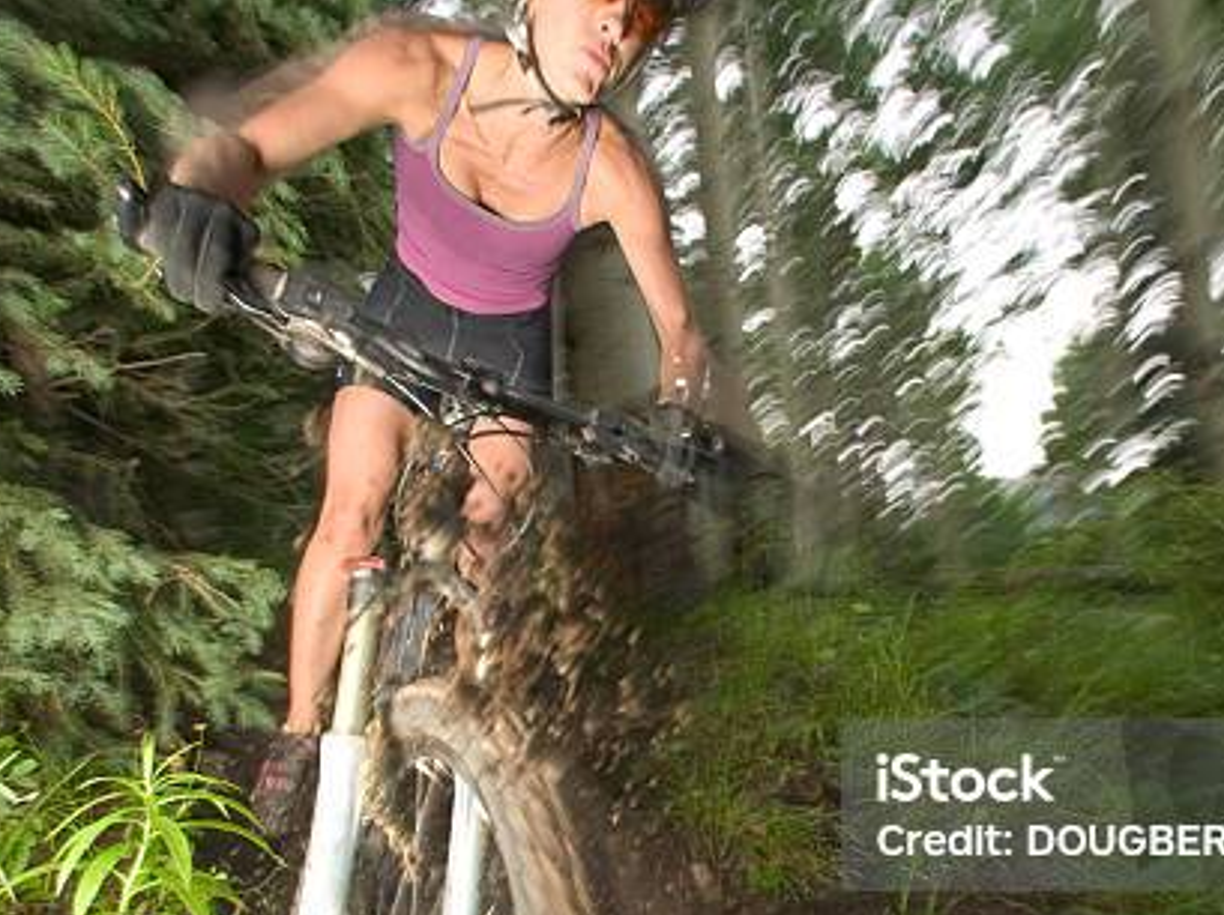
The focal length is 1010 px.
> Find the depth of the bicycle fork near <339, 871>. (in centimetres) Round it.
The depth is 102 cm.
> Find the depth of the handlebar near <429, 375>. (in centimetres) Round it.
The depth is 87 cm.
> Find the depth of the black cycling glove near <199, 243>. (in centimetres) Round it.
The depth is 83 cm.
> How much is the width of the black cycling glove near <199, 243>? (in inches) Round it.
Somewhere near 4 in.
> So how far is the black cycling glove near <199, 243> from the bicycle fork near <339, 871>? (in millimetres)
Close to 601 mm.
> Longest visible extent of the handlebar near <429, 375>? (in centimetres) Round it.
Around 56 cm long.
